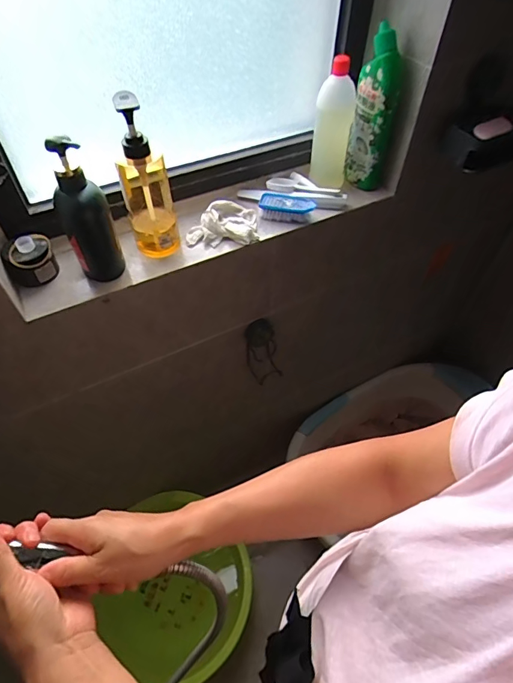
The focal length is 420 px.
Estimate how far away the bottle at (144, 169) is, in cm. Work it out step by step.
Endpoints: (122, 90), (162, 258)
Actual size ≈ 25.0 cm
Size in pixels = √((162 − 122)² + (258 − 90)²) = 173 px
Depth = focal length × actual size ÷ size in pixels = 420 × 25.0 ÷ 173 = 60.7 cm
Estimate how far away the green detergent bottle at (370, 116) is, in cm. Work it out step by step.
Endpoints: (387, 21), (360, 189)
Actual size ≈ 28.6 cm
Size in pixels = √((387 − 360)² + (189 − 21)²) = 170 px
Depth = focal length × actual size ÷ size in pixels = 420 × 28.6 ÷ 170 = 70.7 cm
